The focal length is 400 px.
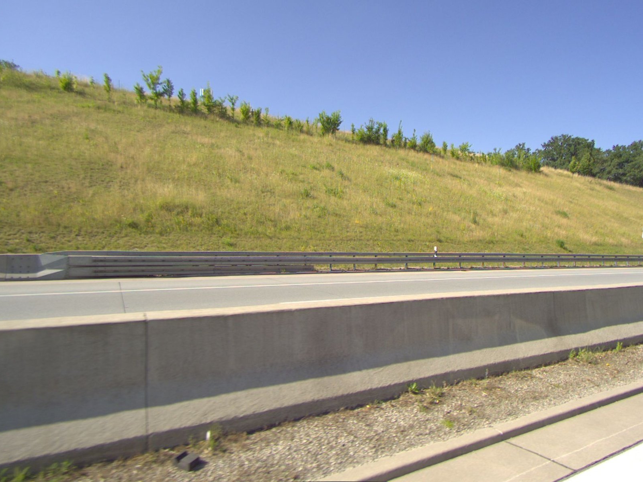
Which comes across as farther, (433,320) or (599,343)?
(599,343)

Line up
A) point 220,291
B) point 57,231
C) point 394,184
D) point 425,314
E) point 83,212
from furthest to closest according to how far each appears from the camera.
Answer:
point 394,184
point 83,212
point 57,231
point 220,291
point 425,314

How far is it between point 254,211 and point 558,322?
62.5ft

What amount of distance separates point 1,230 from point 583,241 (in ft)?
138

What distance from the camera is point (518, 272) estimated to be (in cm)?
1798

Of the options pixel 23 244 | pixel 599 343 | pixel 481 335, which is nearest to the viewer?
pixel 481 335

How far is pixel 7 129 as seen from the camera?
2426 centimetres

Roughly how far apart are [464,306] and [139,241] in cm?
1618

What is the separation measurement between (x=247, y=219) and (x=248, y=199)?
2.70 meters

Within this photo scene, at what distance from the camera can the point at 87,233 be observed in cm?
1719

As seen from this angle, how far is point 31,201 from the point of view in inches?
693

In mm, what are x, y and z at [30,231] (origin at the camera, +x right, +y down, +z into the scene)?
(-11428, -353, 16137)

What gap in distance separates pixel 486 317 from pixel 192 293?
6.89m

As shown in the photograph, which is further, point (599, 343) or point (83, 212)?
point (83, 212)

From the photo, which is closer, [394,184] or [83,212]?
[83,212]

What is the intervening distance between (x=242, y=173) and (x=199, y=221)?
29.3ft

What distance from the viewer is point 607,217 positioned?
49171 mm

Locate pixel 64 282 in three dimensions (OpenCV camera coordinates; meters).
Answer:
(-7.10, 1.11, 11.29)

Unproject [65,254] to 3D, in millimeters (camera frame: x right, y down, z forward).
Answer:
(-8505, 439, 13581)

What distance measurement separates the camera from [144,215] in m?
19.2

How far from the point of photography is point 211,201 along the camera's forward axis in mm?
22591

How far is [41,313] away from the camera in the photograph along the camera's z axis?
273 inches

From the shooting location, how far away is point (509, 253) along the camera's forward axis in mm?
27894
